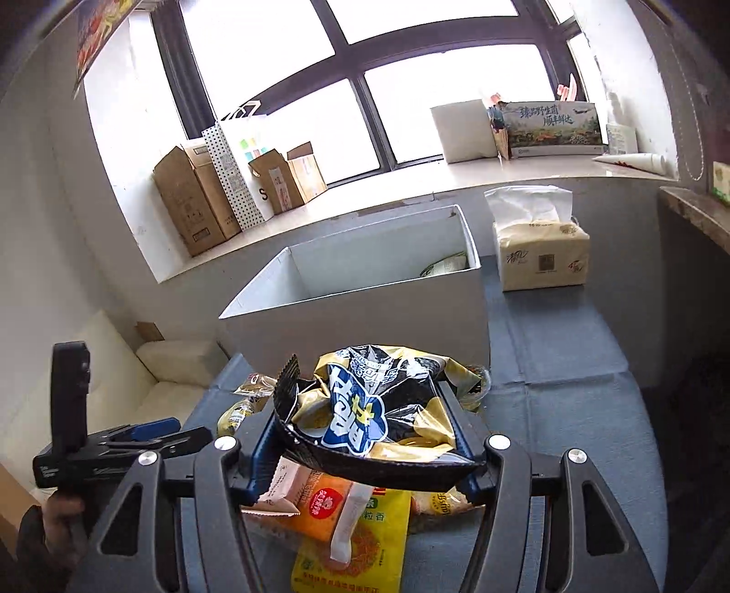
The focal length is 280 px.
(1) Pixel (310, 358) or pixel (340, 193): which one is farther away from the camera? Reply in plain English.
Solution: I think pixel (340, 193).
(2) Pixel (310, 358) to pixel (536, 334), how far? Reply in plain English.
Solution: The distance is about 259 mm.
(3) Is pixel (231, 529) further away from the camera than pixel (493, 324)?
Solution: No.
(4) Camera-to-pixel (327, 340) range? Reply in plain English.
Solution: Around 281 mm.
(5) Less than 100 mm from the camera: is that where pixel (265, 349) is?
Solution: No.
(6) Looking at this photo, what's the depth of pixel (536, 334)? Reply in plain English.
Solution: Close to 275 mm.
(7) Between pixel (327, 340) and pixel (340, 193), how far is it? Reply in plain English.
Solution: Estimated: 632 mm.
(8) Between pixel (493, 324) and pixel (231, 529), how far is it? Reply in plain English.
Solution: Looks like 337 mm.
